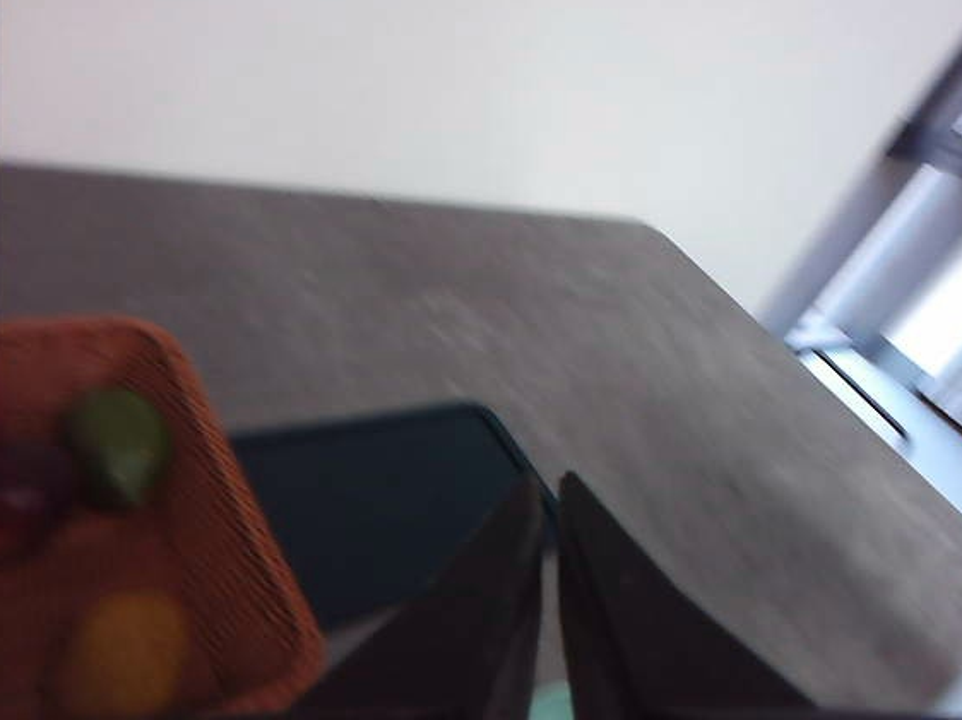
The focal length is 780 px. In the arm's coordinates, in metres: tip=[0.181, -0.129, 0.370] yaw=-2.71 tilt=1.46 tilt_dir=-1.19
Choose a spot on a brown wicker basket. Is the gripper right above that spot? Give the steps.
Brown wicker basket: pixel (201, 544)
Where the gripper would land: below the picture
Gap right in the picture ≈ -0.090 m
Gap up in the picture ≈ 0.243 m
Picture right, in the arm's axes = (cos(yaw), sin(yaw)) = (cos(-2.71), sin(-2.71)) = (-0.908, -0.418)
Picture up, in the arm's axes = (-sin(yaw), cos(yaw)) = (0.418, -0.908)
Move = gap right × picture right + gap up × picture up = -0.090 × (-0.908, -0.418) + 0.243 × (0.418, -0.908) = (0.183, -0.183) m
New position = tip + move = (0.181, -0.129) + (0.183, -0.183) = (0.364, -0.312) m
Length of the move = √(0.183² + (-0.183)²) = 0.259 m
Lined up (within 0.02 m)? 0.259 ≥ 0.02, so no
